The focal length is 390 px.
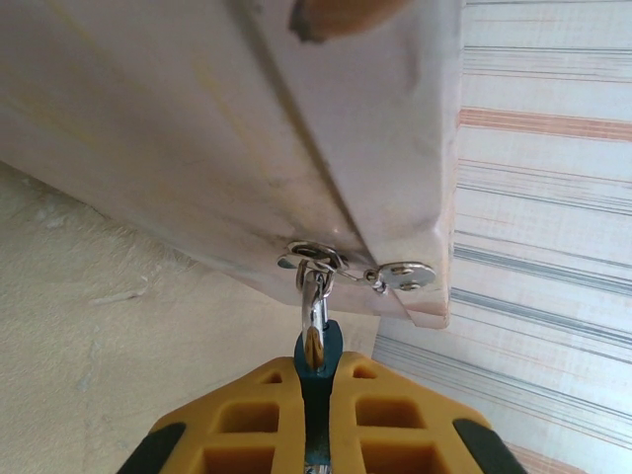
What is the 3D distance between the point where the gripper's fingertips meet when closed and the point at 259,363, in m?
0.185

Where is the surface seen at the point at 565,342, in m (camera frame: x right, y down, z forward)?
(0.390, 0.166, 0.586)

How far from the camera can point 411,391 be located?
0.072m

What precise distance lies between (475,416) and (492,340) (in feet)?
2.089

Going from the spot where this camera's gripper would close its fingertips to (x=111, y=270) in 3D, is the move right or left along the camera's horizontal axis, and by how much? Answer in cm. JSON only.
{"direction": "left", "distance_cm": 7.4}

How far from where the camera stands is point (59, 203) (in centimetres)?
11.8

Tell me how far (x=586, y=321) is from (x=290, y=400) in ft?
2.181

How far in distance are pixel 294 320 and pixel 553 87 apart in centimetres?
57.9

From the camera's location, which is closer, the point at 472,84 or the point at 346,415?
the point at 346,415

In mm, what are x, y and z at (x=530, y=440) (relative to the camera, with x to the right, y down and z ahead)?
(345, 325, 600)

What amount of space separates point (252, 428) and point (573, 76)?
0.725m

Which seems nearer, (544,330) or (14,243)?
(14,243)

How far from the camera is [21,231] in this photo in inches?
4.33

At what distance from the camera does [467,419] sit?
63 millimetres

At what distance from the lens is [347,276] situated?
97mm

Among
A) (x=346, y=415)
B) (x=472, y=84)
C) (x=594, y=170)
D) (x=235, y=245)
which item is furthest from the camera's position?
(x=472, y=84)

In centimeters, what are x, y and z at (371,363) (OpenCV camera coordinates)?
(1.3, 2.9, 8.5)

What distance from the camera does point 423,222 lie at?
6.5cm

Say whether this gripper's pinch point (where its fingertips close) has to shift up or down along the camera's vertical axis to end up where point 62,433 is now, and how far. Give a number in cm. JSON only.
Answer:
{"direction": "down", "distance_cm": 3.7}

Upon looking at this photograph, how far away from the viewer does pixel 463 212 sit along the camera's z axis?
64.7 cm

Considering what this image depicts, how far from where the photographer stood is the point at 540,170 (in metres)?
0.606

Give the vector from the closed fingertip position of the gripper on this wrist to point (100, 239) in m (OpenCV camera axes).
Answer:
(-0.075, -0.033, 0.040)

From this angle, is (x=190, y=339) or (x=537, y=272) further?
(x=537, y=272)

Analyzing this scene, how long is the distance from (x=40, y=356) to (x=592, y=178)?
2.293 ft

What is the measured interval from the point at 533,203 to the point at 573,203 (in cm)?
5.4

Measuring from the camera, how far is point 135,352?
0.525 ft

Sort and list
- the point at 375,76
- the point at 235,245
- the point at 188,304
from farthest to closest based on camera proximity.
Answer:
1. the point at 188,304
2. the point at 235,245
3. the point at 375,76
